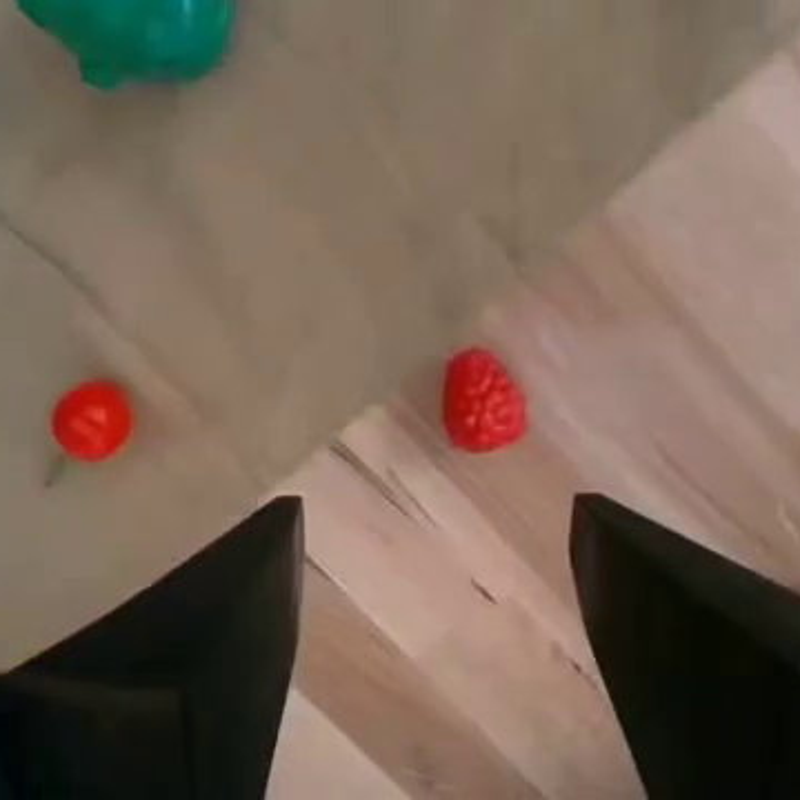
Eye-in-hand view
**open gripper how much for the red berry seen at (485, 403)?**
2.2 cm.

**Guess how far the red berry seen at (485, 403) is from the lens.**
19.2 cm.

